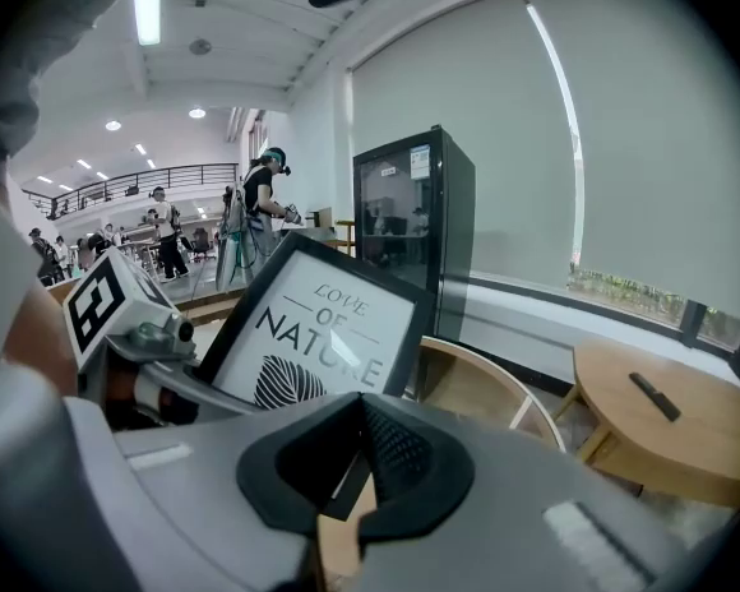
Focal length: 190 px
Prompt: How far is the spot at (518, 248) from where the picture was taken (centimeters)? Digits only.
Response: 90.8

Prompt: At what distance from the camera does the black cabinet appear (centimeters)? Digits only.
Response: 59.6

